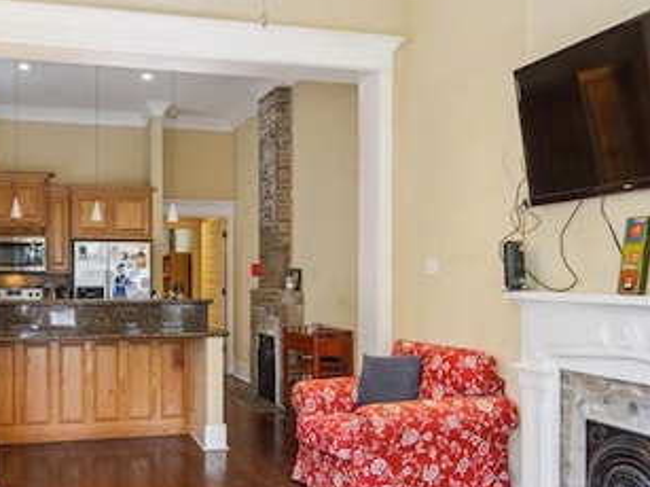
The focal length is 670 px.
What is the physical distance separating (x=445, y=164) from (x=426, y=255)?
1.99 feet

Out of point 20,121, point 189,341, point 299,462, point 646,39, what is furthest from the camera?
point 20,121

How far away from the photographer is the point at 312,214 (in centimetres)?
666

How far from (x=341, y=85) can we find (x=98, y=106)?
3.16m

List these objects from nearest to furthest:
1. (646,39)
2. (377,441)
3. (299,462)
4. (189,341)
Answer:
(646,39), (377,441), (299,462), (189,341)

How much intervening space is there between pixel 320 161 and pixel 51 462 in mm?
3767

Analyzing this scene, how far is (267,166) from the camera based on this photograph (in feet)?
23.5

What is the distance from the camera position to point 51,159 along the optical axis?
26.1 ft

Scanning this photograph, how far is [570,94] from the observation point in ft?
10.7

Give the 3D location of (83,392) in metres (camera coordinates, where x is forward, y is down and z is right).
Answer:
(5.08, 1.20, -1.94)

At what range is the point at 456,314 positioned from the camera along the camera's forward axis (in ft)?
14.0

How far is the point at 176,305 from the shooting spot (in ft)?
17.0

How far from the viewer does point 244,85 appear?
23.7 ft

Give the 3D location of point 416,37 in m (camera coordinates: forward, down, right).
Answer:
(4.79, -1.41, 0.59)

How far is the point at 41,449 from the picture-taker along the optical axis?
4736 millimetres

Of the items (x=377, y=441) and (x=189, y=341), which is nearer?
(x=377, y=441)

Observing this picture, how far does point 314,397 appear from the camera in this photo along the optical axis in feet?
13.6

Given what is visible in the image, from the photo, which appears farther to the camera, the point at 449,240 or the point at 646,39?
the point at 449,240

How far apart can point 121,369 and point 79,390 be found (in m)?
0.37

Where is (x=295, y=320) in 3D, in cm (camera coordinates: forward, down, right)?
(658, 76, -31)

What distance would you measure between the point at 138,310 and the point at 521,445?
289 cm

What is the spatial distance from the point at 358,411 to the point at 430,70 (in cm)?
231

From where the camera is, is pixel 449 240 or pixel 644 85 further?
pixel 449 240
